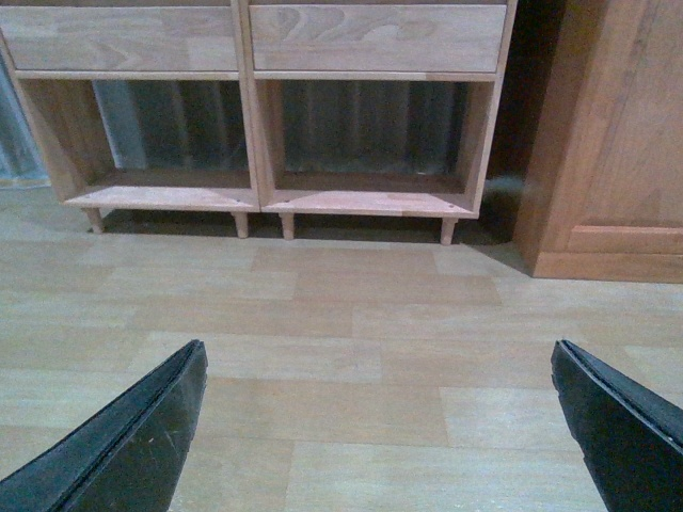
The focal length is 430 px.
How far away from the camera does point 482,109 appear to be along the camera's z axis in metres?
1.07

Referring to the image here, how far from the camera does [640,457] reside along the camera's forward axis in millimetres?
74

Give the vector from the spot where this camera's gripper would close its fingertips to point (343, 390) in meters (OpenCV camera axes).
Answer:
(-0.004, 0.213, 0.665)

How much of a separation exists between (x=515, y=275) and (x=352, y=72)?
0.63 metres

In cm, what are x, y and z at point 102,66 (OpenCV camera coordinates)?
(-56.0, -45.6, 99.0)

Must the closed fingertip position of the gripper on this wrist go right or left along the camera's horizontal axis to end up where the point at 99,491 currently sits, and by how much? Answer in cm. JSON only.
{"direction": "left", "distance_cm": 4.4}

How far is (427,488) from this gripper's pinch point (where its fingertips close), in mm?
606

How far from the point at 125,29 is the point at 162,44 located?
8.5 centimetres

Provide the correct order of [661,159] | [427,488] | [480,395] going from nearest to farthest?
1. [427,488]
2. [480,395]
3. [661,159]

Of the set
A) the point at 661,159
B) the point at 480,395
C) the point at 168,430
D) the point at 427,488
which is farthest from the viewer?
the point at 661,159

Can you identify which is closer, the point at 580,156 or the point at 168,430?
the point at 168,430

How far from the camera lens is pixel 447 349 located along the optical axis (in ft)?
2.81

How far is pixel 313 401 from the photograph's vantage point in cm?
74.6

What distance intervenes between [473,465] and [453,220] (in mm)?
686

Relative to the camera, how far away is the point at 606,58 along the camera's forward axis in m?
0.80

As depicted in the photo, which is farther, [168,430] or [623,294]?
[623,294]

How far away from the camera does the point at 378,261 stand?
1.11m

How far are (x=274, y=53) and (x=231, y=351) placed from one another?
26.15 inches

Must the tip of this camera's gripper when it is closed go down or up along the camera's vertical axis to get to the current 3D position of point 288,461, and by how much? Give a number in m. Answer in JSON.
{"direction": "down", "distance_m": 0.283}

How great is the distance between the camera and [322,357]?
0.84 m

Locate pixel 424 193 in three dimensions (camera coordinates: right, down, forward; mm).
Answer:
(245, -197, 1255)

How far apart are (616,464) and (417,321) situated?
2.821 ft

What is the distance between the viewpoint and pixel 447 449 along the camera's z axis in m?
0.66

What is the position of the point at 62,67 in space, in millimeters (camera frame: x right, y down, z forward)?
(-659, -456, 995)

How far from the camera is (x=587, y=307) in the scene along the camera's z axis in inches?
37.70

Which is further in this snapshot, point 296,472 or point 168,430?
point 296,472
